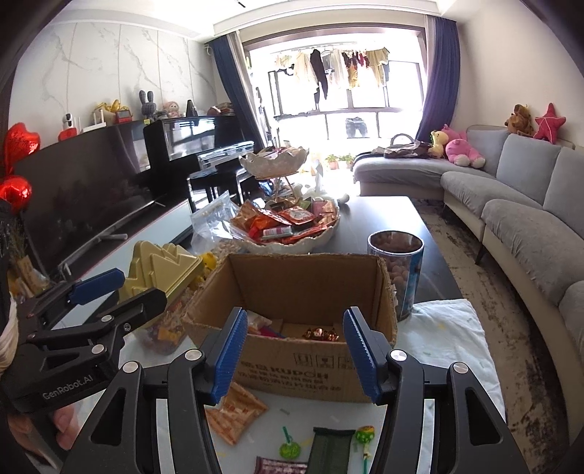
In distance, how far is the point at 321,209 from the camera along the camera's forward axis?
0.584 m

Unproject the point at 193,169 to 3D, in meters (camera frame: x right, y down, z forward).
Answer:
(-0.761, -0.615, 1.489)

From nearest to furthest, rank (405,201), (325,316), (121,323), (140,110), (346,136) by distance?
(121,323) < (325,316) < (405,201) < (140,110) < (346,136)

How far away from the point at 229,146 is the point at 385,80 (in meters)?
2.490

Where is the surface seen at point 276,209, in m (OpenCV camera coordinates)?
(-0.052, -0.116, 0.625)

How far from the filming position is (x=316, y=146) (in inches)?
150.25

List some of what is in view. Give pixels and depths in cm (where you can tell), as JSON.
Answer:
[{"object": "dark packet", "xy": [327, 451]}, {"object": "open cardboard box", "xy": [299, 367], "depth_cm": 21.2}, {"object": "clear nut jar", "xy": [396, 269]}]

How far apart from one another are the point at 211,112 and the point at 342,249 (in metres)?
2.429

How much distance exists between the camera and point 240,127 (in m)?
2.429

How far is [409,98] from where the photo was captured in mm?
2582

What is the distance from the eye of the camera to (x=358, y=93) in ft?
10.349

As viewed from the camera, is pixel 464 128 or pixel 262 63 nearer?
pixel 464 128

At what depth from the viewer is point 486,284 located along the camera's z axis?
866 mm

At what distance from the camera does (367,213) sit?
0.812 meters

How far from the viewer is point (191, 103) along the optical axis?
1653 mm

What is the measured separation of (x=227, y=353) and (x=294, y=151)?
52.4 cm

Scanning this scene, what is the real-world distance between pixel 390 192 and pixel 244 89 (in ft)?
6.696

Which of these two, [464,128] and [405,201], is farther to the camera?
[464,128]
